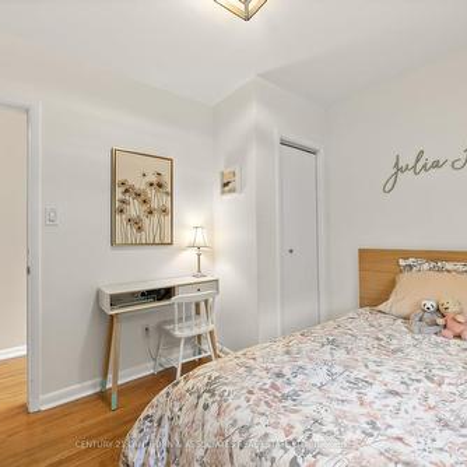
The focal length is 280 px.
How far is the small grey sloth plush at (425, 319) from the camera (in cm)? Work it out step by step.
Endpoints: (426, 299), (426, 334)
Real size ~ 20.2 cm
Size in pixels = 334 - 299 = 35 px
Depth = focal length * real size / size in pixels = 280 * 20.2 / 35 = 161.6 cm
